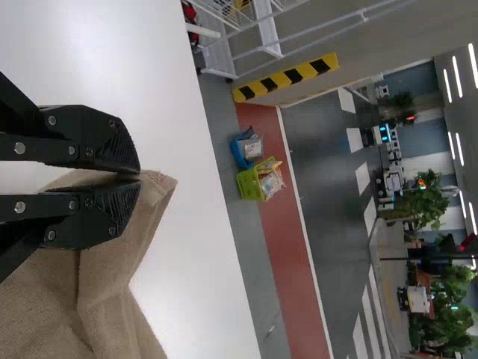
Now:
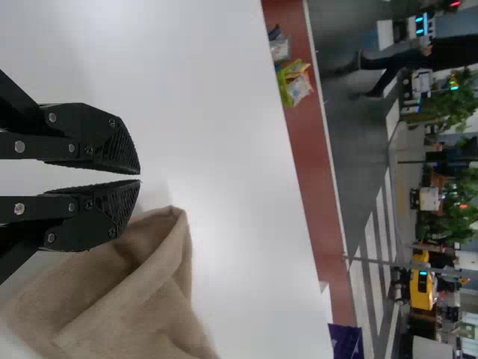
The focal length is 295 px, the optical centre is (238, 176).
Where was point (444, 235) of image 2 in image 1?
[441, 342]
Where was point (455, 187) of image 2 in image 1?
[442, 286]
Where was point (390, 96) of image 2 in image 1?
[366, 193]
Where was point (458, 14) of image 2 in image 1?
[415, 126]
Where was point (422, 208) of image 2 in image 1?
[412, 309]
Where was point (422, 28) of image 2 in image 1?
[386, 135]
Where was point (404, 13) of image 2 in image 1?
[370, 123]
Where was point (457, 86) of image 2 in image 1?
[425, 186]
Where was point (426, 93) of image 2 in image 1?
[398, 191]
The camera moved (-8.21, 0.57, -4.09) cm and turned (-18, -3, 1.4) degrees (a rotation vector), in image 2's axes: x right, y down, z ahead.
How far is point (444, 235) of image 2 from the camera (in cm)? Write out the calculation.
In image 1: (441, 342)
Lens distortion: small
With the camera's turn undone = (441, 342) rotated by (18, 3, -1.4) degrees = (443, 234)
Disparity in x = 443 - 444 = -1 px, too small to triangulate
Depth by eye ≈ 932.3 cm
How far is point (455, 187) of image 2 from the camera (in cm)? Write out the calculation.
In image 1: (442, 286)
Lens distortion: small
With the camera's turn undone = (442, 286) rotated by (18, 3, -1.4) degrees = (454, 186)
Disparity in x = 454 - 455 = -1 px, too small to triangulate
Depth by eye ≈ 1112.2 cm
